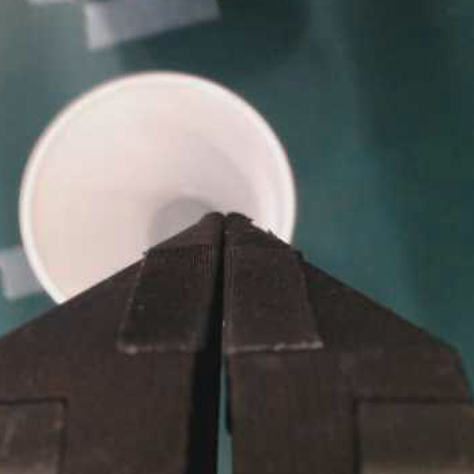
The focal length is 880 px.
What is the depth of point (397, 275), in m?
0.322
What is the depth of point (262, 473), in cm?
7.9
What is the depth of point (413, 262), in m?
0.323
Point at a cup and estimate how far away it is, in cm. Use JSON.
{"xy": [136, 175], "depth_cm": 30.6}
